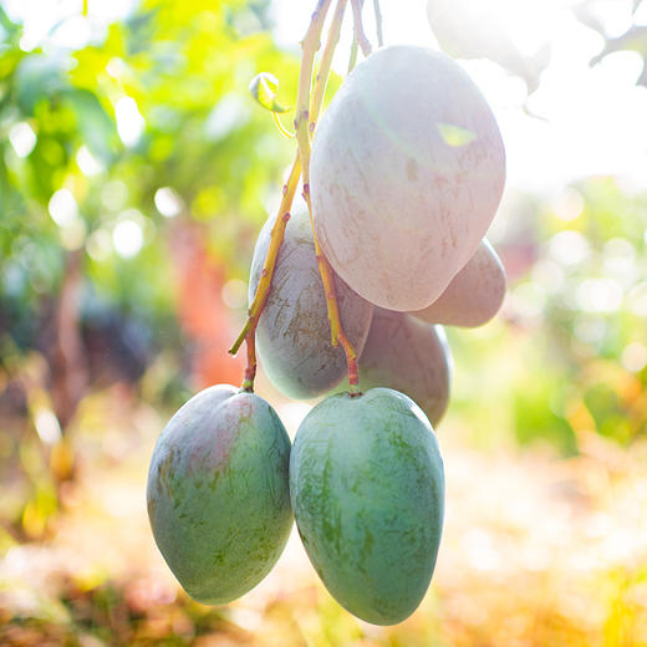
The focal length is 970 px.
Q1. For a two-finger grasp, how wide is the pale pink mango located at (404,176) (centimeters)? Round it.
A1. ~9 cm.

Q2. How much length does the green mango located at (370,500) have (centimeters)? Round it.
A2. ~11 cm.

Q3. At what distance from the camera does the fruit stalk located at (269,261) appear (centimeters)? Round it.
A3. ~52 cm.

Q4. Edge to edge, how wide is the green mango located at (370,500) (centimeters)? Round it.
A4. ~7 cm.

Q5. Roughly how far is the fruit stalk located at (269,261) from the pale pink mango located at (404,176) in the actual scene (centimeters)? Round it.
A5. ~10 cm.

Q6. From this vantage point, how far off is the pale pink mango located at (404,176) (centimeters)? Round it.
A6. ~45 cm.

